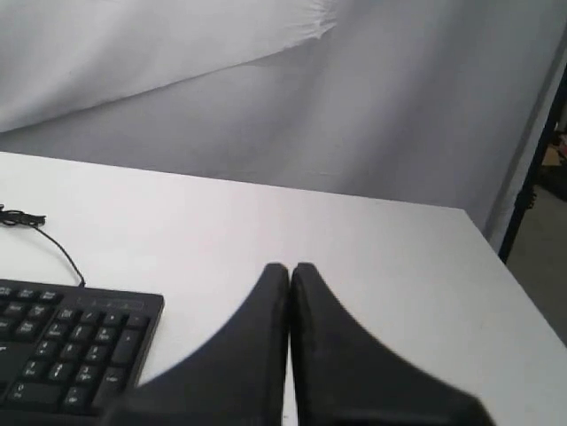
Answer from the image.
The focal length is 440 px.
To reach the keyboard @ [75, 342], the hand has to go left.
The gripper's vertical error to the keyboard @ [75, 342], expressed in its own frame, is 15 centimetres down.
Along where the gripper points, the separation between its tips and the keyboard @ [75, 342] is 18 centimetres.
